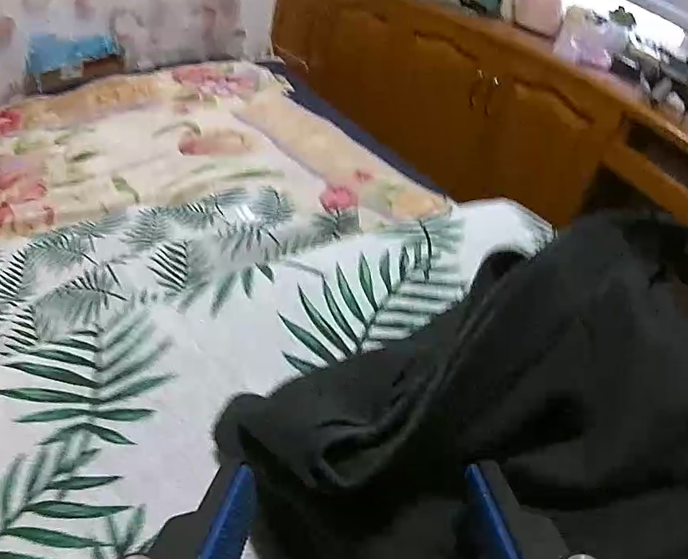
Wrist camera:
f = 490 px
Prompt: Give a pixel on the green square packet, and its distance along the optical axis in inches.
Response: Not in this picture

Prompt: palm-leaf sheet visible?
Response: Yes

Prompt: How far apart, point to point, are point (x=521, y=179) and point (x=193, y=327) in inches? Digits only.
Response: 47.9

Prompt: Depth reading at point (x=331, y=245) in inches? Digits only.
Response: 10.5

